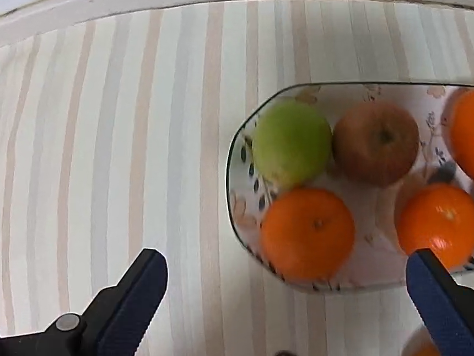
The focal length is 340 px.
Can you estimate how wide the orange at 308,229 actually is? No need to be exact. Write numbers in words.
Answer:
Six centimetres
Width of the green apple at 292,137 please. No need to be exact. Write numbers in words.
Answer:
Five centimetres
